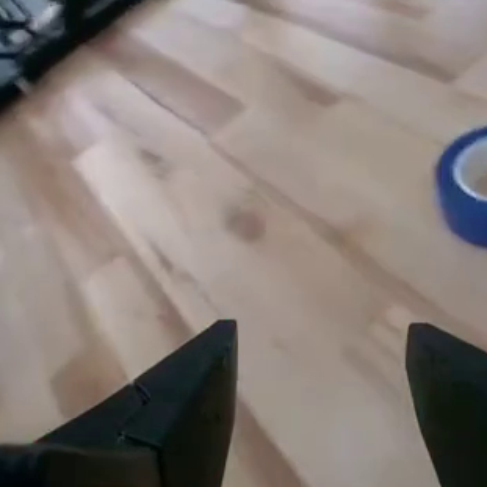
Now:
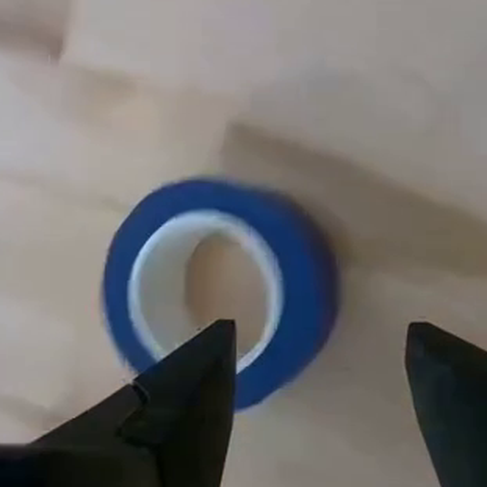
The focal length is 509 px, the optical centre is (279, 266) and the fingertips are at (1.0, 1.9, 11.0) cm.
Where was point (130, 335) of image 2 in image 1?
[449, 181]
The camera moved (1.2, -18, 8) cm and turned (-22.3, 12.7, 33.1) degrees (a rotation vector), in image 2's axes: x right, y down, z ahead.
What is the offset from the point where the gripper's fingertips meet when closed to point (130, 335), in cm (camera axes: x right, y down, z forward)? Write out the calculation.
Same point in image 1: (449, 181)
Lens distortion: small
Without the rotation = (449, 181) rotated by (22.3, -12.7, -33.1) degrees = (209, -94)
Parallax in y = -94 - 335 = -429 px
Pixels from centre = -94 - 266 = -360 px
Depth = (focal length * move down - pixels from centre * move ahead) / parallax = (509 * (-18) - (-360) * 8) / (-429) = (-9162 - (-2880)) / (-429) = -6282 / (-429) = 14.6 cm
Right of the camera = (x - centre x) * depth / focal length = (130 - 279) * 14.6 / 509 = -4.3 cm
Down from the camera = (y - centre y) * depth / focal length = (335 - 266) * 14.6 / 509 = 2.0 cm
Offset = (right, down, depth) - fingertips = (-4.3, 2.0, 14.6) - (1.0, 1.9, 11.0) = (-5.3, 0.1, 3.6) cm
Between the fingers? no
